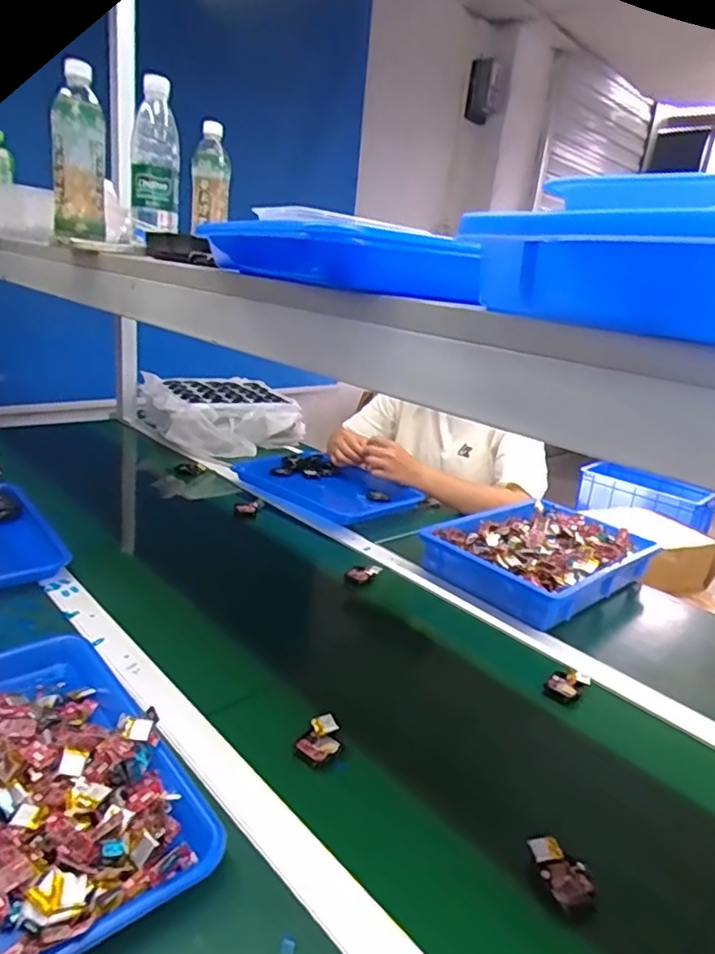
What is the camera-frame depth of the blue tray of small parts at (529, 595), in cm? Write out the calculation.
Edges: (421, 530), (621, 591)
Actual span parallel to the image plane: about 34.2 cm
Span in the image = sqrt((621 - 421)^2 + (591 - 530)^2) = 209 px
Focal length: about 610 px
Depth = focal length * actual span / span in the image = 610 * 34.2 / 209 = 99.8 cm
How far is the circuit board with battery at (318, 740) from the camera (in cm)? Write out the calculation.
Edges: (331, 713), (299, 758)
Actual span parallel to the image plane: about 5.3 cm
Span in the image = sqrt((331 - 299)^2 + (758 - 713)^2) = 55 px
Depth = focal length * actual span / span in the image = 610 * 5.3 / 55 = 58.8 cm
